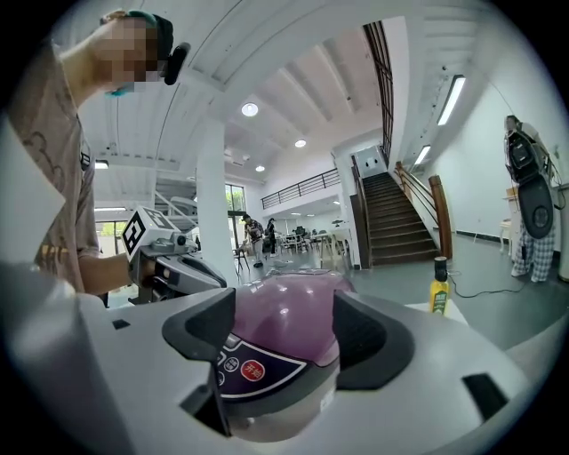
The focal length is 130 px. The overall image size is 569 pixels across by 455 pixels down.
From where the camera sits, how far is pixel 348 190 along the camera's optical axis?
2215 mm

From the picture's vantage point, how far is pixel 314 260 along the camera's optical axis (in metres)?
3.60

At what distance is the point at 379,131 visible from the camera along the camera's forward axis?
4756 millimetres

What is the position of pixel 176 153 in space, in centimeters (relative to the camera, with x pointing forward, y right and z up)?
(197.6, -204.5, 139.3)

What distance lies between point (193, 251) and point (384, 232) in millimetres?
3432

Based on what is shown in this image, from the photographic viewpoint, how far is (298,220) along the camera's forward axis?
8.56 meters

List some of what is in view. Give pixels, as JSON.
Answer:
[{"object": "panel", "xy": [253, 369]}]

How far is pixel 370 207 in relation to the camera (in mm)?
3414

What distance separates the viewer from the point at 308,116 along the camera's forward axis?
5549mm

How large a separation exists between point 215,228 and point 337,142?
725.3 cm

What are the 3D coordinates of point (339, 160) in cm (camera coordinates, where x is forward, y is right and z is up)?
(229.7, 105.0, 124.9)

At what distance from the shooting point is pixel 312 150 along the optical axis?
6.80 m

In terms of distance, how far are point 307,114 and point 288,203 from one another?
481.0cm

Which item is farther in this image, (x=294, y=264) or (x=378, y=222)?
(x=294, y=264)

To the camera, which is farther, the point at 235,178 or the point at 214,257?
the point at 235,178

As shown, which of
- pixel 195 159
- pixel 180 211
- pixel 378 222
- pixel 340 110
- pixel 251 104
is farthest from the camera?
pixel 340 110

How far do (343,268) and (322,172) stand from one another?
5.64 meters

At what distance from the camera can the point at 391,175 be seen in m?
4.15
